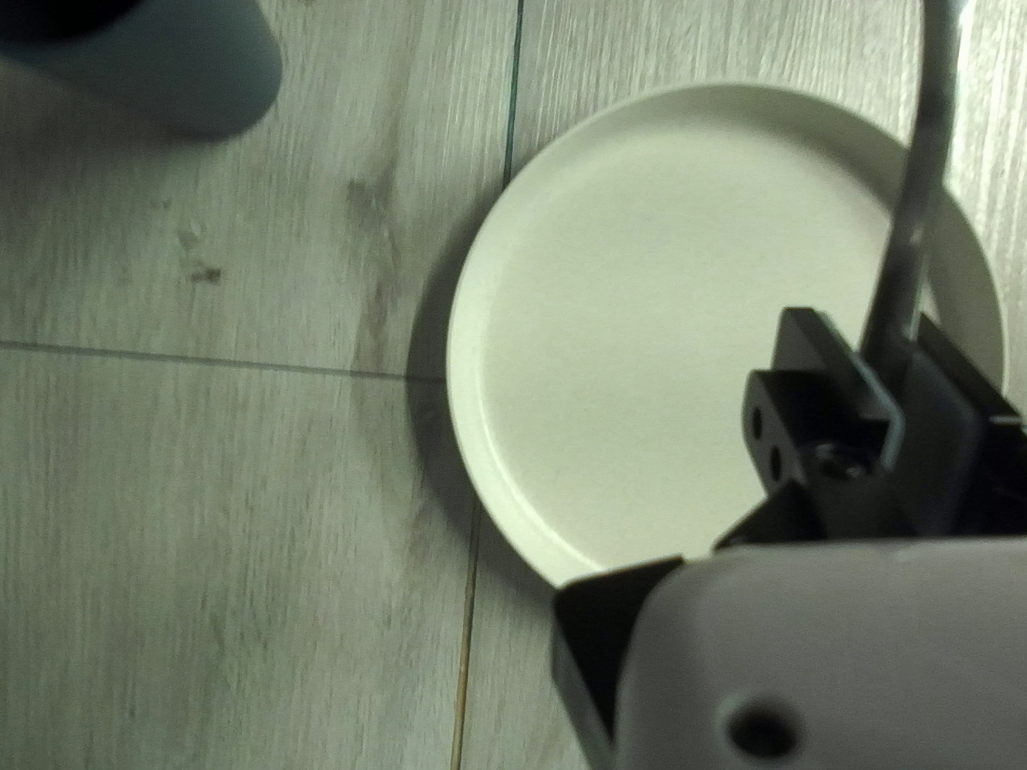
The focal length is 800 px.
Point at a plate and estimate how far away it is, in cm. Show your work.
Pixel: (695, 217)
Endpoints: (511, 544), (785, 90)
Size in pixels = √((785 - 511)² + (544 - 90)²) = 530 px
True size ≈ 23.4 cm
Depth = focal length · true size / size in pixels = 800 · 23.4 / 530 = 35.3 cm
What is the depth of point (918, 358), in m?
0.14
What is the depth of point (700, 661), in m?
0.07
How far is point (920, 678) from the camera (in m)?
0.07
